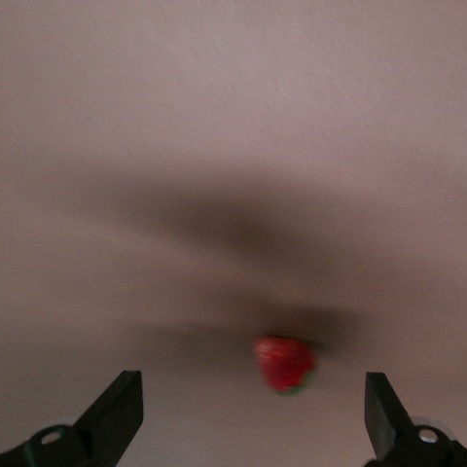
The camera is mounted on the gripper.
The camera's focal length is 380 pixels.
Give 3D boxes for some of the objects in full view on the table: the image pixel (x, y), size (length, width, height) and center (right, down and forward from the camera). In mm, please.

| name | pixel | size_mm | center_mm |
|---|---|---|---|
| red strawberry | [286, 365] | [32, 29, 22] | [30, 71, 213] |

